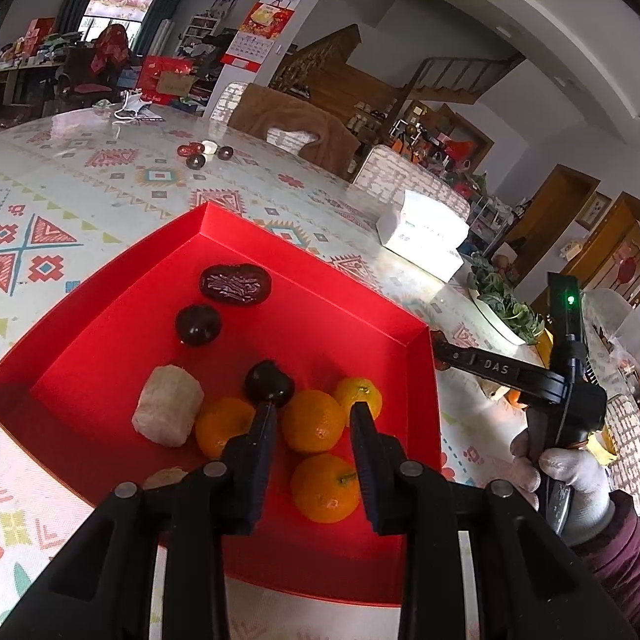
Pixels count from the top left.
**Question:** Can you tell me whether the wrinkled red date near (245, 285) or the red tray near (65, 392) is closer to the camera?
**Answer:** the red tray

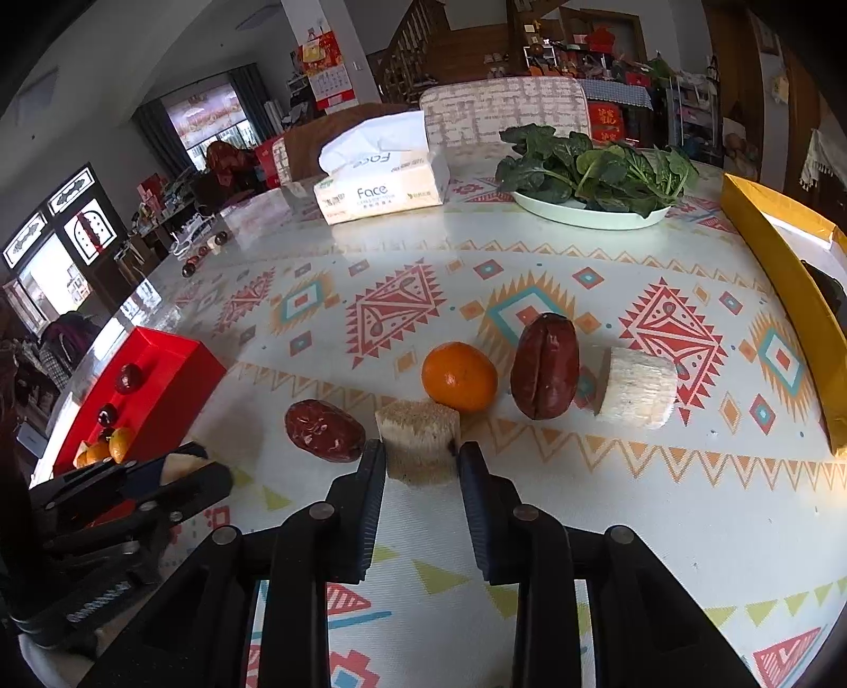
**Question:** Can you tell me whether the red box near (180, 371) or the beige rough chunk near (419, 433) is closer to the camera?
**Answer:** the beige rough chunk

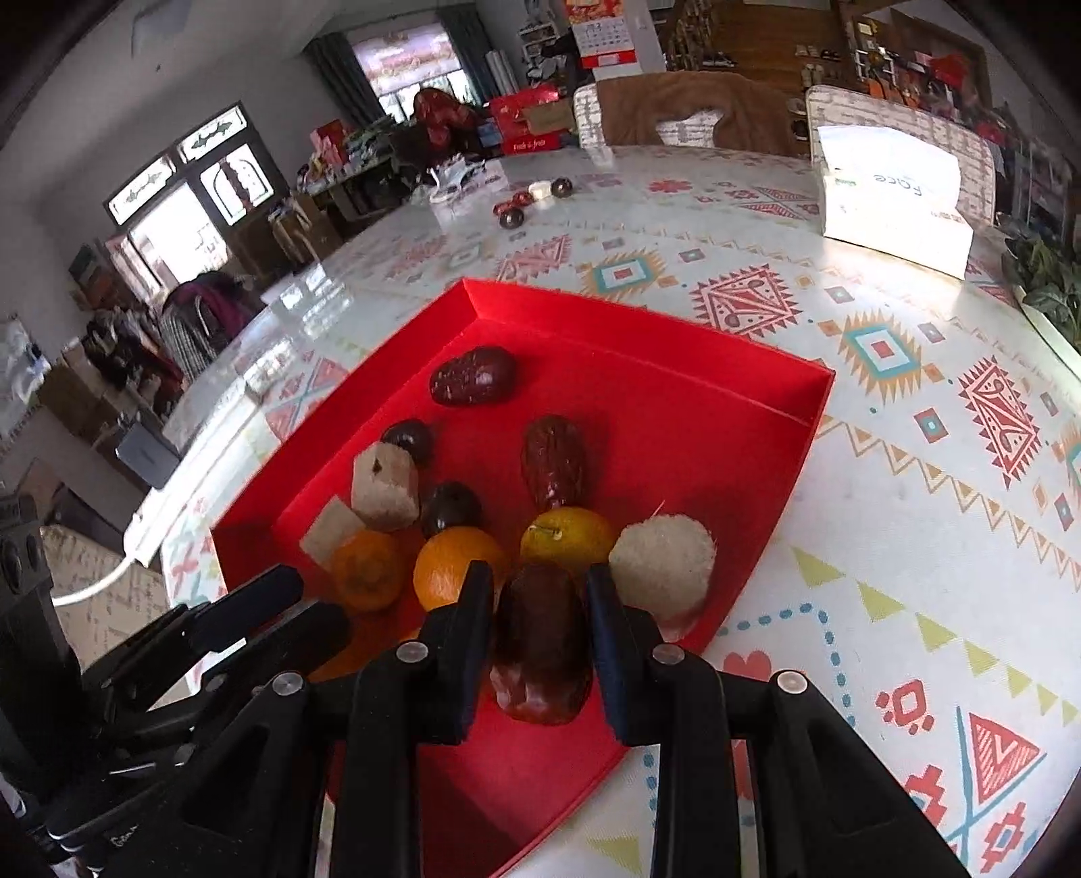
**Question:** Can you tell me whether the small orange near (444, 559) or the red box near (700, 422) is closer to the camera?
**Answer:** the small orange

